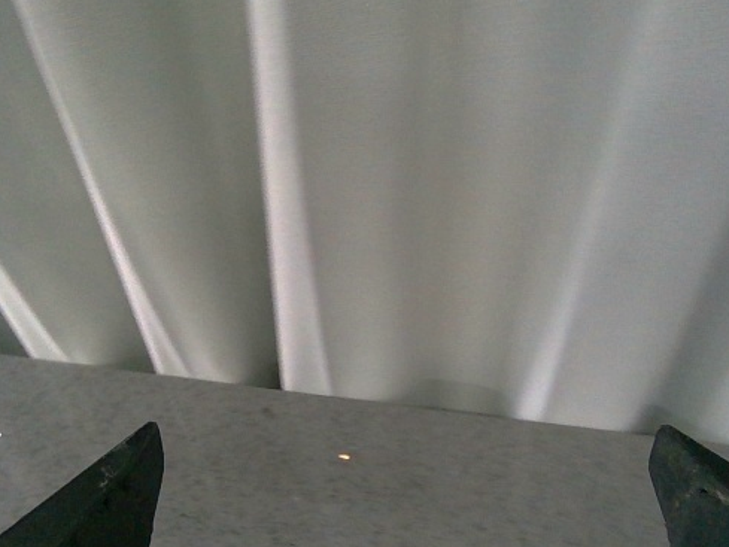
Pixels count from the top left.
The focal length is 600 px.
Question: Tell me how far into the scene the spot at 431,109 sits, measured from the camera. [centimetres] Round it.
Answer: 35 centimetres from the camera.

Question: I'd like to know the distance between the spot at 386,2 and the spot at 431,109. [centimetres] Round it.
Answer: That's roughly 7 centimetres.

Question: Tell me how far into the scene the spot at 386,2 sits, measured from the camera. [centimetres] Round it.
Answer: Estimated at 30 centimetres.

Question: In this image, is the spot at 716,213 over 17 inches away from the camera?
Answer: no

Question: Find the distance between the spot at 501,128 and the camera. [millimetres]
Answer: It's 360 millimetres away.

